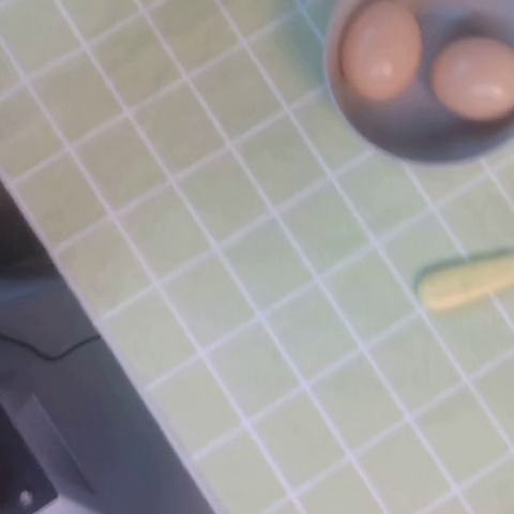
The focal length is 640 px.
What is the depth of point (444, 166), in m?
0.383
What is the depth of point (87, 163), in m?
0.384
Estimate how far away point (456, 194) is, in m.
0.381
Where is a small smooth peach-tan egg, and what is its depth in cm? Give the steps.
Pixel: (381, 40)
Edge pixels: (342, 50), (421, 50)
Apparent size = 421 - 342 = 79 px
Actual size: about 4.5 cm
Depth = focal length * actual size / apparent size = 640 * 4.5 / 79 = 36.5 cm
